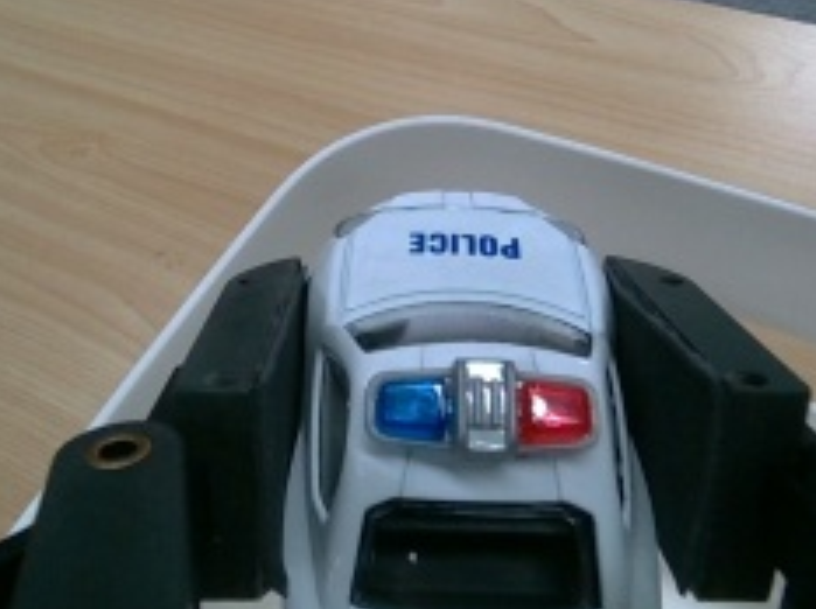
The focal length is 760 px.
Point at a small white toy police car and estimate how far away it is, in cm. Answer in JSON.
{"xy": [474, 540], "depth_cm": 7.5}
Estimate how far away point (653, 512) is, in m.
0.083
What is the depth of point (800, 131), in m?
0.341
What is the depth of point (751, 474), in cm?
7.2
